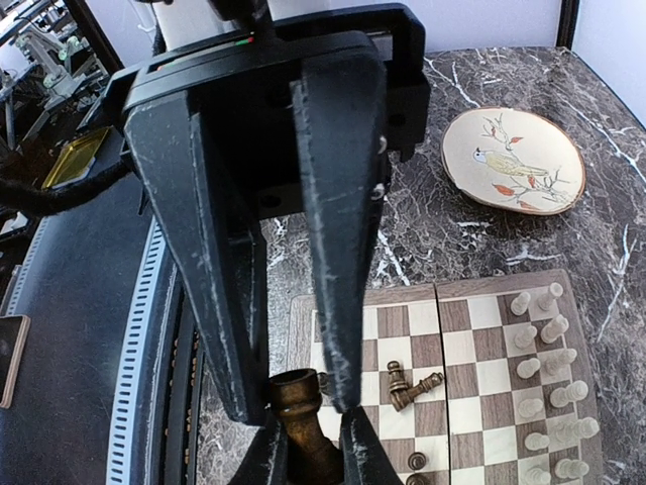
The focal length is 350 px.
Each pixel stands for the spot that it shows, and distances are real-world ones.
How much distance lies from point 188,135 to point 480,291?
0.306 meters

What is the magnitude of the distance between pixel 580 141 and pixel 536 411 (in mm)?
397

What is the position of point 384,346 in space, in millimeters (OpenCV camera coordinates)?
(64, 93, 300)

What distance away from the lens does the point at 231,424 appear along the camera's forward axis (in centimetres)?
31.2

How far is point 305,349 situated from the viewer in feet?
1.040

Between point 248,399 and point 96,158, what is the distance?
0.811 metres

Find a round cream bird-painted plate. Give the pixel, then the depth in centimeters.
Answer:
(514,163), 39.0 centimeters

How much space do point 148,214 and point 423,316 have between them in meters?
0.434

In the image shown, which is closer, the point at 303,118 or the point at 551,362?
the point at 303,118

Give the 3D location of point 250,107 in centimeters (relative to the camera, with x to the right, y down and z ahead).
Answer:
(-1.6, -3.4, 8.2)

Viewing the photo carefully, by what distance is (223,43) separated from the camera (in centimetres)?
8.3

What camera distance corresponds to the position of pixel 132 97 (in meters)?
0.077

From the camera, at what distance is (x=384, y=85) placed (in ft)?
0.233

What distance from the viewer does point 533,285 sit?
290mm

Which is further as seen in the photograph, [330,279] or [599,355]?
[599,355]

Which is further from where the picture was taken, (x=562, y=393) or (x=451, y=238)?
(x=451, y=238)

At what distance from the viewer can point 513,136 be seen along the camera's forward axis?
1.361ft

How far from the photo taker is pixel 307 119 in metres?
0.068
